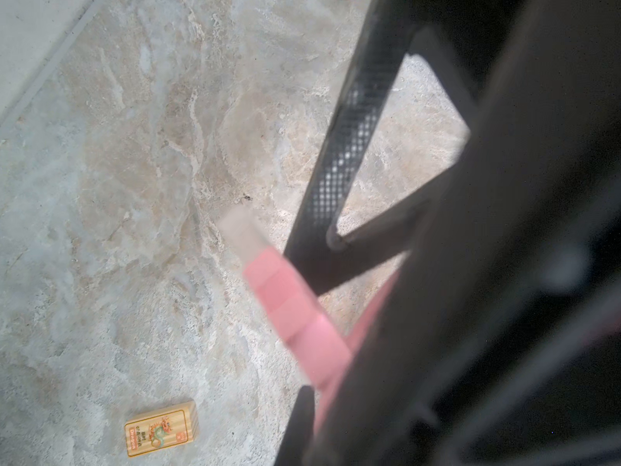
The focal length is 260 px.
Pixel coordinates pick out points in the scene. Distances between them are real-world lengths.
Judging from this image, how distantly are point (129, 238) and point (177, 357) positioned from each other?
127 millimetres

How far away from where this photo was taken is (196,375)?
251mm

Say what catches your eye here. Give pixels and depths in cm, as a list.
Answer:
- wooden dragon tile (161, 428): 23.1 cm

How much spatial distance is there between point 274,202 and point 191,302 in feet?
0.415

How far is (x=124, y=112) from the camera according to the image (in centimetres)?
30.4

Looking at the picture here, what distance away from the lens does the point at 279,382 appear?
24.7 cm

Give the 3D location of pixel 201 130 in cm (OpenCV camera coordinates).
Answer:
(-11.9, -10.4, 29.6)

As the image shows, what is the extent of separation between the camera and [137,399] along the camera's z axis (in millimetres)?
250

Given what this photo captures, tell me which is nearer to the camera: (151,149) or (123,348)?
(123,348)

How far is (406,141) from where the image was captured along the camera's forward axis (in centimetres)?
28.4

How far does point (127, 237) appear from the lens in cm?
27.8

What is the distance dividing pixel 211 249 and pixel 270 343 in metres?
0.108

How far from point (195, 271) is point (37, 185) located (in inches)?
7.84

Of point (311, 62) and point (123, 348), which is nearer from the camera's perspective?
point (123, 348)

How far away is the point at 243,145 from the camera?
29.1 cm

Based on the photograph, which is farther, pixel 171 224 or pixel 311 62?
pixel 311 62

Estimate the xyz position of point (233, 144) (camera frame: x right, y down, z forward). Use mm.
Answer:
(-84, -89, 291)

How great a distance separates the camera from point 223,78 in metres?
0.305
